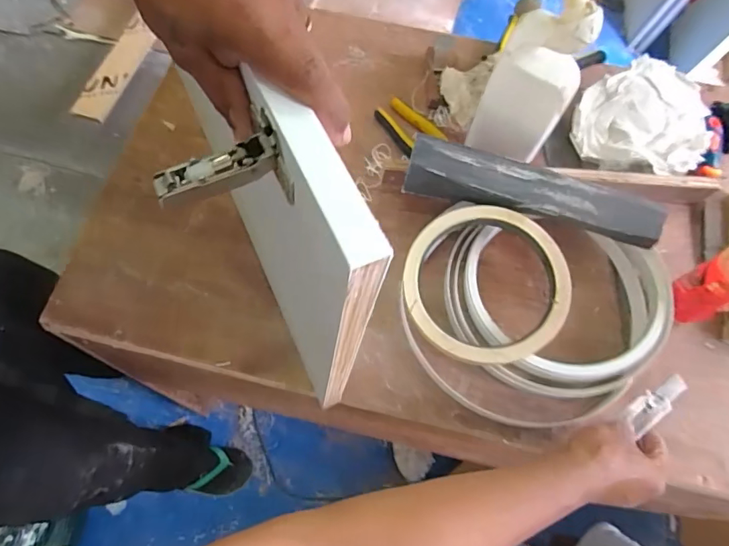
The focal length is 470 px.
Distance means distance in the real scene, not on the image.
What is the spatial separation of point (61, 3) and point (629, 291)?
224.8 centimetres

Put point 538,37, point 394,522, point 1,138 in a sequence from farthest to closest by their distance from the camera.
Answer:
point 1,138 → point 538,37 → point 394,522

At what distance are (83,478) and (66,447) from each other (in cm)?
6.4

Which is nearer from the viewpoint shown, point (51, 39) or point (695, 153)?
point (695, 153)

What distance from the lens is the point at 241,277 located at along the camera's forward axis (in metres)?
0.593

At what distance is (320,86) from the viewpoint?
0.237 m

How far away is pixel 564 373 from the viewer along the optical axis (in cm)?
53.3

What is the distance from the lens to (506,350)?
0.524 m

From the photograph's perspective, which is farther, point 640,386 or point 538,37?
point 640,386

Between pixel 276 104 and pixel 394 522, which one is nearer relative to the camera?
pixel 276 104

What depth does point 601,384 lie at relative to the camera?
52.7cm

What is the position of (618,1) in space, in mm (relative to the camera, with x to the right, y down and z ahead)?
(1063, -1144, 2063)

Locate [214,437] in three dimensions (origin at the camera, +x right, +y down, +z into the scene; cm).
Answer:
(-39.1, 43.0, 121.4)

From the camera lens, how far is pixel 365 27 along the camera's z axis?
2.599 ft

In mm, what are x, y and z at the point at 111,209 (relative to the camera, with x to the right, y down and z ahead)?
(-332, -84, 611)

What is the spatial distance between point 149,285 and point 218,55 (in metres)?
0.399

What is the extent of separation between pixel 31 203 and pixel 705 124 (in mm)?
1716

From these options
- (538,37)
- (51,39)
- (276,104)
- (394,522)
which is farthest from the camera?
(51,39)

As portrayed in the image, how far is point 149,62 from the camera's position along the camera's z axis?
1.738 meters

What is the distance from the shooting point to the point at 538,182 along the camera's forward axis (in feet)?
1.864

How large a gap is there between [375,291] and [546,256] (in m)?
0.367

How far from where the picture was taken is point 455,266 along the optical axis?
61.3 cm

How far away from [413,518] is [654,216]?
0.461m
